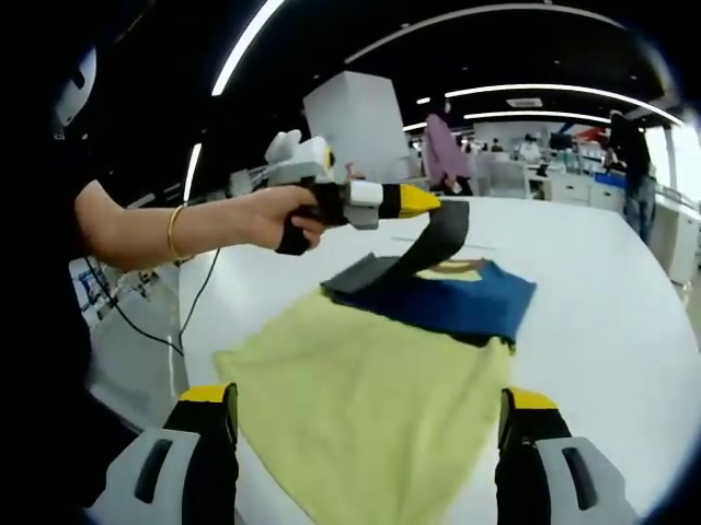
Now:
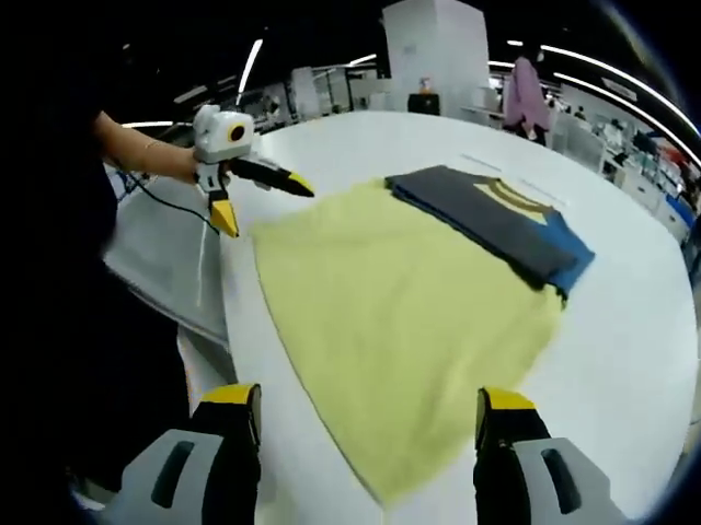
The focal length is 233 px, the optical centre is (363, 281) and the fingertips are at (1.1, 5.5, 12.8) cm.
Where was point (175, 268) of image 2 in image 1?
[151, 394]
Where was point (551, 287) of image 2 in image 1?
[495, 338]
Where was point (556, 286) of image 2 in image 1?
[500, 335]
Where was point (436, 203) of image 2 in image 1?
[371, 299]
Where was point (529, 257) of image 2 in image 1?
[468, 319]
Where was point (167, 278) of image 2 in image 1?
[145, 404]
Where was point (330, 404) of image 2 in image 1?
[312, 501]
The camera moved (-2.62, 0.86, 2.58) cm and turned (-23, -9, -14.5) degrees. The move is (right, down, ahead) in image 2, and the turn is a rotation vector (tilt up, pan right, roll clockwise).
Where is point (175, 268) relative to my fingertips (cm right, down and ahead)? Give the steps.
In image 1: (151, 394)
Lens distortion: too large to triangulate
Depth by eye ≈ 21.5 cm
Right of the camera ≈ -22.8 cm
Down from the camera ≈ -1.6 cm
Offset = (right, down, depth) − fingertips = (-22.8, -1.6, 21.5) − (1.1, 5.5, 12.8) = (-23.9, -7.1, 8.7) cm
Between the fingers? no
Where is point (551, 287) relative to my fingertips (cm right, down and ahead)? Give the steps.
In image 1: (495, 338)
Lens distortion: too large to triangulate
Depth by eye ≈ 18.0 cm
Right of the camera ≈ 19.1 cm
Down from the camera ≈ 0.5 cm
Offset = (right, down, depth) − fingertips = (19.1, 0.5, 18.0) − (1.1, 5.5, 12.8) = (18.0, -5.0, 5.2) cm
Between the fingers? no
